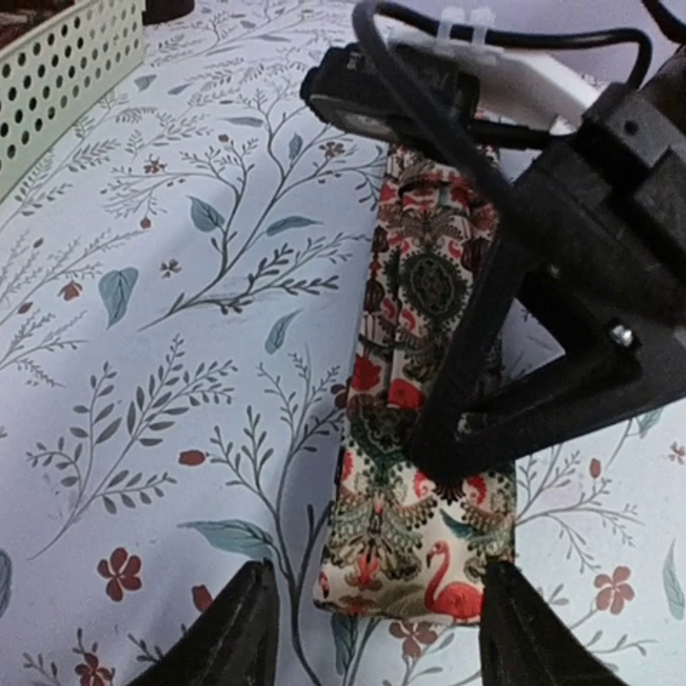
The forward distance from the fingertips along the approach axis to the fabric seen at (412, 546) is 2.0 centimetres.
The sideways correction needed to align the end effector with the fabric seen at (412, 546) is 0.9 centimetres to the right.
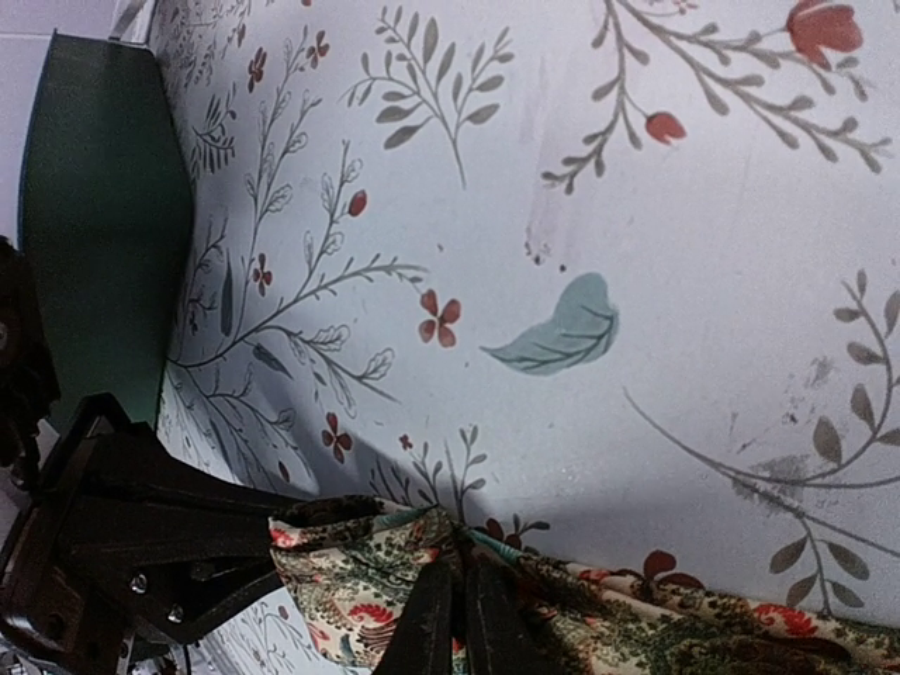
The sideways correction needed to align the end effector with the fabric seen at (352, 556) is 2.3 centimetres to the left.
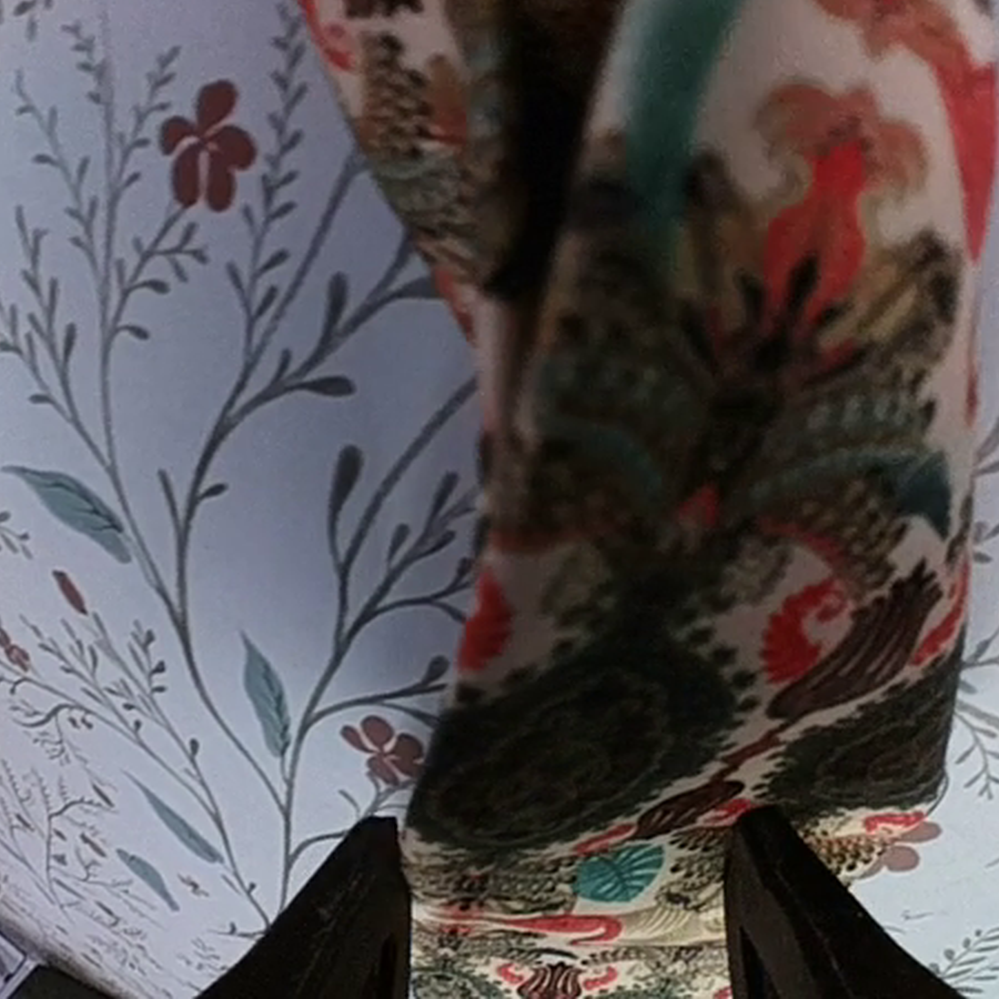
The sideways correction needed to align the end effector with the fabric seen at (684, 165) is 0.8 centimetres to the right.
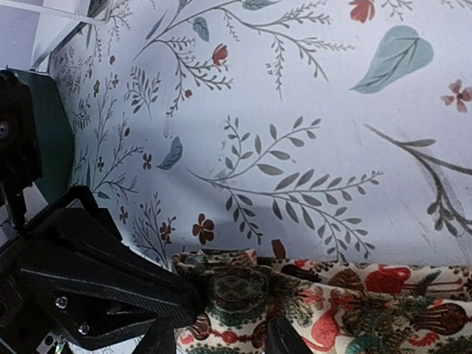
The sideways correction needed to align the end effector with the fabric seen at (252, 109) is 1.6 centimetres to the right.
